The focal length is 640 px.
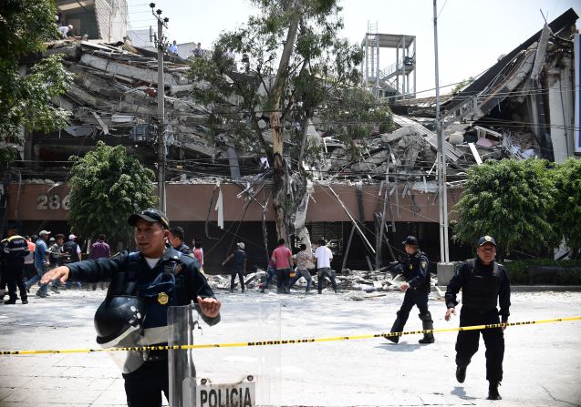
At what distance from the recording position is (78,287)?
2078cm

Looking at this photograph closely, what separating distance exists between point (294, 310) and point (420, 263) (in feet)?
17.5

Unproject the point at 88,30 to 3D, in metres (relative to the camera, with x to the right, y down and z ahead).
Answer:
(-13.30, -11.43, 42.28)

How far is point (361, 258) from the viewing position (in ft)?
92.5

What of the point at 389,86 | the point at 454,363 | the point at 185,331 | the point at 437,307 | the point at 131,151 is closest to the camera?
the point at 185,331

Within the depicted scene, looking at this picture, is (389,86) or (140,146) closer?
(140,146)

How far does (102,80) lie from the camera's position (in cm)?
3089

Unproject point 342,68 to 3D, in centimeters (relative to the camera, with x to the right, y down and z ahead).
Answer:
(198, -515, 2445)

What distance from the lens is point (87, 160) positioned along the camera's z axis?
72.9 feet

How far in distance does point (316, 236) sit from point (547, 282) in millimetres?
10358

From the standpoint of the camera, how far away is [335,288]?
19781 millimetres

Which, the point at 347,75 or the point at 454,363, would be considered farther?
the point at 347,75

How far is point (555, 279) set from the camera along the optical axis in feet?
69.8

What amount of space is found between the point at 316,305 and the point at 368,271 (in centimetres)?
986

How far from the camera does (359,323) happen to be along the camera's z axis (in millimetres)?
12312

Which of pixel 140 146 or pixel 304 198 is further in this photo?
pixel 140 146

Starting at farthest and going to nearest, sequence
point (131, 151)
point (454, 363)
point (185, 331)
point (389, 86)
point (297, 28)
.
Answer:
point (389, 86)
point (131, 151)
point (297, 28)
point (454, 363)
point (185, 331)

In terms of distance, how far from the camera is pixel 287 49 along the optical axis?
24.2 metres

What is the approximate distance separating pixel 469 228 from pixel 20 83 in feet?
47.4

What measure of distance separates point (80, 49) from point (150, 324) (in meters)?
30.6

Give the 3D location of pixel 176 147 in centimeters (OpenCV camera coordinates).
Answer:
(-527, -257, 2966)

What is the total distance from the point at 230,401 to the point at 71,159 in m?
22.4

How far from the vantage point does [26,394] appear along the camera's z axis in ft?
20.2
